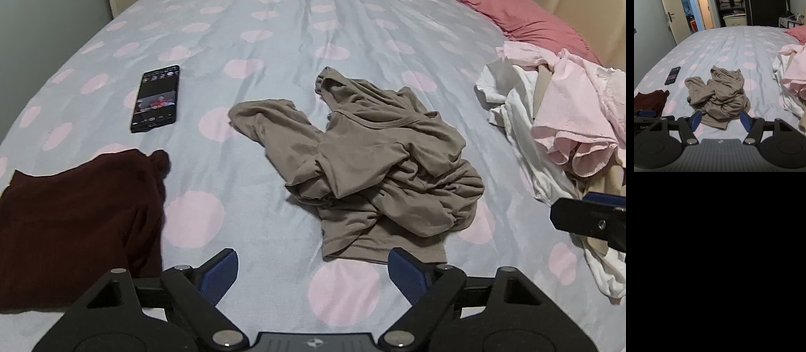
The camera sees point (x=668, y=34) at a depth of 1.75m.
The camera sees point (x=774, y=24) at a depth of 1.73m.
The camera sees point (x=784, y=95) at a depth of 0.32m.
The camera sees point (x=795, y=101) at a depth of 0.28m.
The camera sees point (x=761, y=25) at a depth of 1.88m.
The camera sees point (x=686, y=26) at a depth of 2.19m.
